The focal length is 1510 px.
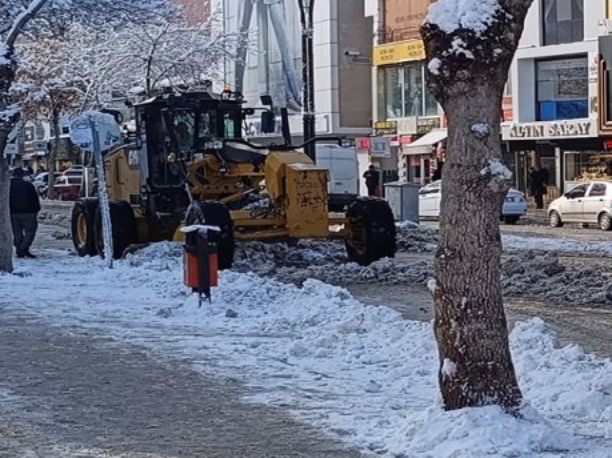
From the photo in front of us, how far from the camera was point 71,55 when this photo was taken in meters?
65.6

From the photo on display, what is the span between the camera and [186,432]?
927cm

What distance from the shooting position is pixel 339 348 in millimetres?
12783

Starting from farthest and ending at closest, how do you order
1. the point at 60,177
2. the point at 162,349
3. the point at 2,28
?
the point at 60,177, the point at 2,28, the point at 162,349

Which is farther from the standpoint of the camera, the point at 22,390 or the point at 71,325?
the point at 71,325

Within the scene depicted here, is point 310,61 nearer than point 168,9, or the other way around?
point 310,61

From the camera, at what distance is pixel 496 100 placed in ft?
28.8

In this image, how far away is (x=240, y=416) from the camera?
32.2 ft

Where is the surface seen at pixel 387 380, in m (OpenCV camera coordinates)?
(0.60, 1.12, 11.10)

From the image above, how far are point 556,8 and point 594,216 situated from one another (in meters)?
18.3

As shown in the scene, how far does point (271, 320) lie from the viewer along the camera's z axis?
584 inches

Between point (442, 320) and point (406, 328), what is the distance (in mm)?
4088

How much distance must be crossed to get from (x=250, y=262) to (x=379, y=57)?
1712 inches

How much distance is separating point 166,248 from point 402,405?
13679 mm

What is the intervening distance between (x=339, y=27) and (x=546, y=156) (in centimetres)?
2255

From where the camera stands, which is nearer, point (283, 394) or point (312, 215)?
point (283, 394)

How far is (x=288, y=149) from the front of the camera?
76.1 feet

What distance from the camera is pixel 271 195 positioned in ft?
73.1

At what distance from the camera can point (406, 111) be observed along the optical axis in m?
64.2

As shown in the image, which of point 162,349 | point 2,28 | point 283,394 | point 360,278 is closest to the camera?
point 283,394

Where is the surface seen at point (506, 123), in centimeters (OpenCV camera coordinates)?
(757, -401, 5689)

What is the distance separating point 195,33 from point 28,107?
8.72 m

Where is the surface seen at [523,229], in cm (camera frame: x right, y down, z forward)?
(544, 2, 3752)
